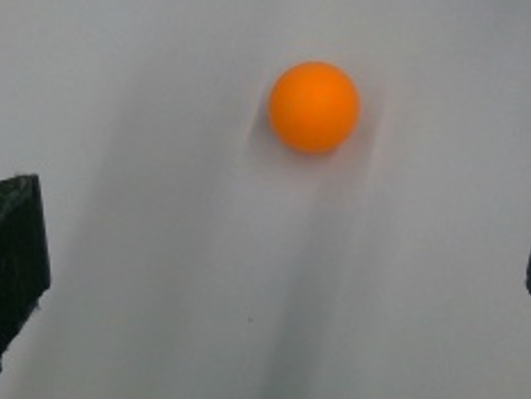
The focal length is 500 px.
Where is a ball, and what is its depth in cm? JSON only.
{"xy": [313, 106], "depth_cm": 20.9}
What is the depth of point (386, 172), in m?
0.23
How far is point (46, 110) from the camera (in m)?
0.29
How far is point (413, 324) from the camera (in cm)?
20.9
